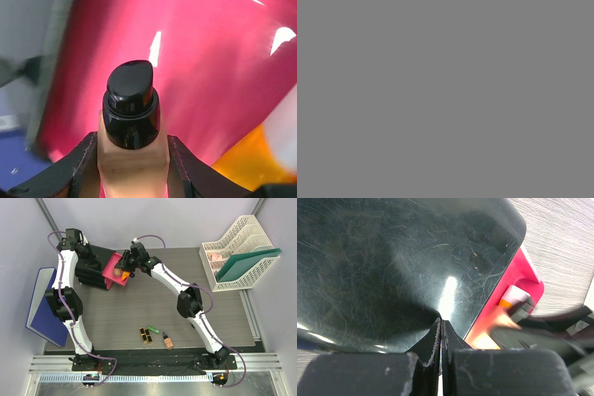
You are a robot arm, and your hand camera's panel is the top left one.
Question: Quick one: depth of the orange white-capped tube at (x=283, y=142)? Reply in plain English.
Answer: That's 11.9 centimetres.

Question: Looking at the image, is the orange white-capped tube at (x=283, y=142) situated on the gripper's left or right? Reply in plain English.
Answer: The answer is right.

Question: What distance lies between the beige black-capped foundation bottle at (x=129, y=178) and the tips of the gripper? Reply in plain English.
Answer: Estimated at 2.5 centimetres.

